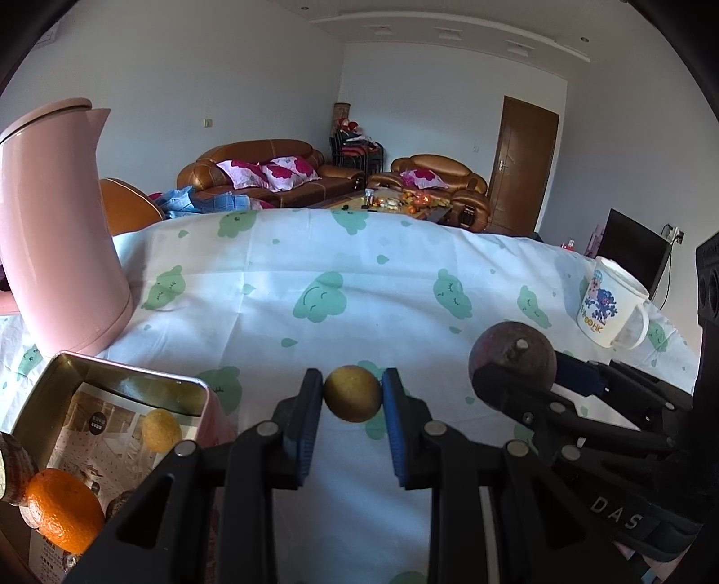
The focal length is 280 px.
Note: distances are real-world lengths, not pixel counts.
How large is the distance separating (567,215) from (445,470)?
3.85 metres

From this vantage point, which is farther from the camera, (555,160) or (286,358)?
(555,160)

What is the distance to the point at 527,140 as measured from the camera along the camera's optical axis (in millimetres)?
2859

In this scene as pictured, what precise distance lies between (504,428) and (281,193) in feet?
7.85

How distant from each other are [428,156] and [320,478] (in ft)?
13.27

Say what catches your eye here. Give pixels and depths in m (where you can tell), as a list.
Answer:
- small yellow fruit (353, 393): 0.111 m
- white printed mug (611, 306)
- open metal tin (135, 373): 0.121 m
- tall pink kettle (59, 225)
- dark purple fruit (512, 355): 0.114 m

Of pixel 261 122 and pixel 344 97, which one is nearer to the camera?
pixel 261 122

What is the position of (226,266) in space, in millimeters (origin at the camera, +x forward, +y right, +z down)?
(270, -134, -44)

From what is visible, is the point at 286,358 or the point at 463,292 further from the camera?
the point at 463,292

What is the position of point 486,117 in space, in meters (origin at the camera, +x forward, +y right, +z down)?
(2.940, 1.968, -2.764)

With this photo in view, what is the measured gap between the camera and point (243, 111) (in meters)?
2.28

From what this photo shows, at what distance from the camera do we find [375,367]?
0.21 m

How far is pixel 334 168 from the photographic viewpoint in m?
3.19

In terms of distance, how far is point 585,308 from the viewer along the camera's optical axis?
27.4 cm

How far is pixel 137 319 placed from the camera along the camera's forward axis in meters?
0.22

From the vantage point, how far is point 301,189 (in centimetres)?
241.9

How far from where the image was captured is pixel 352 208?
1.72 m

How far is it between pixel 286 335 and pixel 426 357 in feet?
0.39
